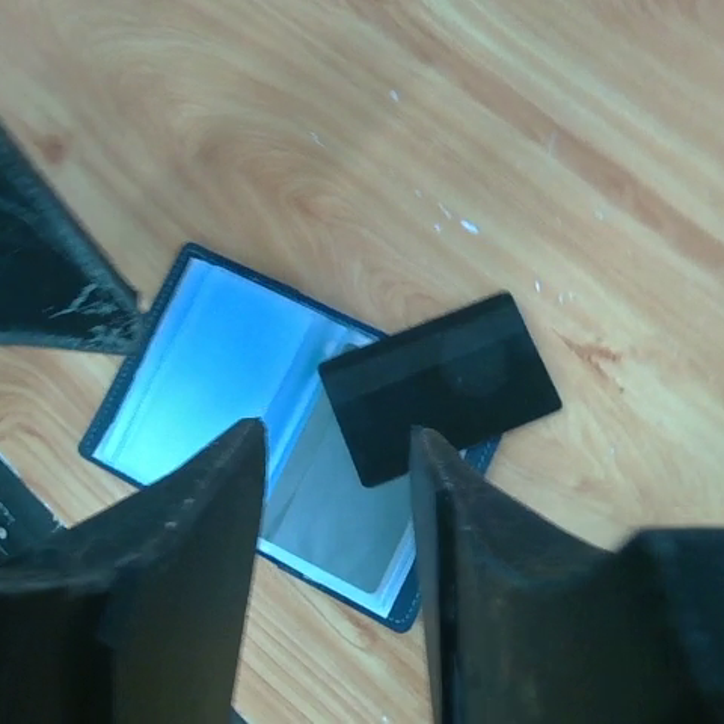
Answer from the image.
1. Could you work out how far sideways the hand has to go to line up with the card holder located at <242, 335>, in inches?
1.7 in to the left
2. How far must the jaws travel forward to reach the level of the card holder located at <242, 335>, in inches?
about 3.8 in
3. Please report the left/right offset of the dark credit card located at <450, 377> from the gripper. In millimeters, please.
41 mm to the right
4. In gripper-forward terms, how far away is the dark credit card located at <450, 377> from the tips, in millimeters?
about 79 mm
